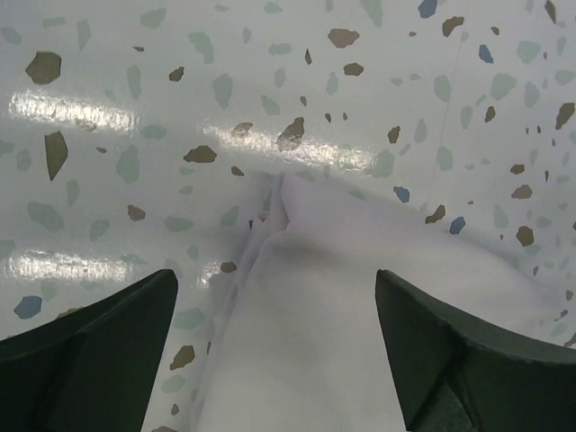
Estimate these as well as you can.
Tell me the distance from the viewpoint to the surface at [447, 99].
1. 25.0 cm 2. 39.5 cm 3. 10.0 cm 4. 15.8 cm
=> 1
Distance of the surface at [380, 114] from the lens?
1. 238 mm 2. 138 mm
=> 1
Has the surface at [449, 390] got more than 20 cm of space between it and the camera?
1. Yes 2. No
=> 2
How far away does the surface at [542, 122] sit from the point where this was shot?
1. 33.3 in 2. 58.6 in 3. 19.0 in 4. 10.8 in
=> 4
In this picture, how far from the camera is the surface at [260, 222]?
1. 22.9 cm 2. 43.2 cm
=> 1
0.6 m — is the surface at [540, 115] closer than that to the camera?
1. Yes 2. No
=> 1
